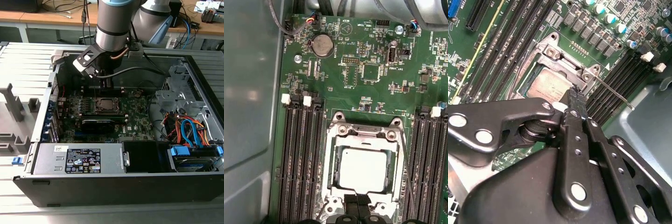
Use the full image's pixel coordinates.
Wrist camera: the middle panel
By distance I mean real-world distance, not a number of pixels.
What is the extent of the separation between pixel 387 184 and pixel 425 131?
0.061m

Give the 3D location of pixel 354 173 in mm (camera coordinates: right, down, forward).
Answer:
(17, 59, 202)

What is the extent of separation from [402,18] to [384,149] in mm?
131

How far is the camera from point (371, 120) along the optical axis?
0.206 metres

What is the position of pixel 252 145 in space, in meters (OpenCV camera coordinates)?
(-0.069, 0.028, 0.176)

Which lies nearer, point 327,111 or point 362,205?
point 362,205

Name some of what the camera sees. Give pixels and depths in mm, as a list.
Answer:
- cpu cover (363, 137): 201 mm

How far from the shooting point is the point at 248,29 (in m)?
0.154

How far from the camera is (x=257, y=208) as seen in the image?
0.683 feet

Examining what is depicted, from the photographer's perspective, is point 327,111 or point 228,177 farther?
point 327,111

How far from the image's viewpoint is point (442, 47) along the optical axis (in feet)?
0.645

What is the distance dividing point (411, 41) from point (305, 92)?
112mm

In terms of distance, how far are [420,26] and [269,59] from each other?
0.135 metres

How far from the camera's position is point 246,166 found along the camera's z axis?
0.560ft

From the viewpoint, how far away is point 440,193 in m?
0.198

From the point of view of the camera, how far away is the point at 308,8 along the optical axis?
0.737 feet

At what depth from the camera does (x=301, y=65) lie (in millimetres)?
212

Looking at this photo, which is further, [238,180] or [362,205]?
[238,180]
